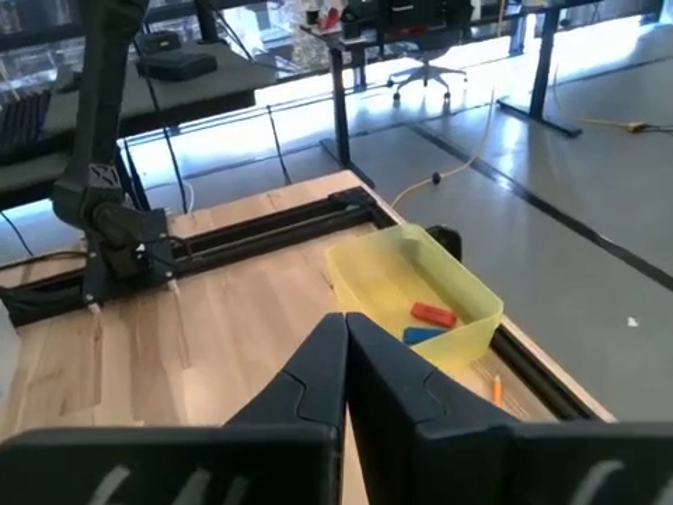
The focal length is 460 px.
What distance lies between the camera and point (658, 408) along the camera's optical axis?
1.41 m

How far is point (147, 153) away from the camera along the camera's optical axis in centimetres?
322.0

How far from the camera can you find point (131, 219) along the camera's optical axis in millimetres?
566

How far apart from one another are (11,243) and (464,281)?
781mm

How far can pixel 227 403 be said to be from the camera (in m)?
0.46

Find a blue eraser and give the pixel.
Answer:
(418, 334)

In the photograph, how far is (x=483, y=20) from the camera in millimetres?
2332

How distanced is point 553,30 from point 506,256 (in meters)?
1.74

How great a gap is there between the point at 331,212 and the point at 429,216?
171.8 cm

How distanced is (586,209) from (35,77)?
3.30 meters

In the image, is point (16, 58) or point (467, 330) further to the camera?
point (16, 58)

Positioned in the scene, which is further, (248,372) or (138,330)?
(138,330)

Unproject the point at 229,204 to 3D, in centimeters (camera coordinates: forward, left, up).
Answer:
(79.9, 19.1, 8.6)

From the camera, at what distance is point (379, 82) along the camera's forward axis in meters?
3.76

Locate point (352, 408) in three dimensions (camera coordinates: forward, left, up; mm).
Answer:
(92, -3, -31)

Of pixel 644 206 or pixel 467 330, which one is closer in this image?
pixel 467 330

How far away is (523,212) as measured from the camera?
2331 mm

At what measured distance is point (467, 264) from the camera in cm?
203.2
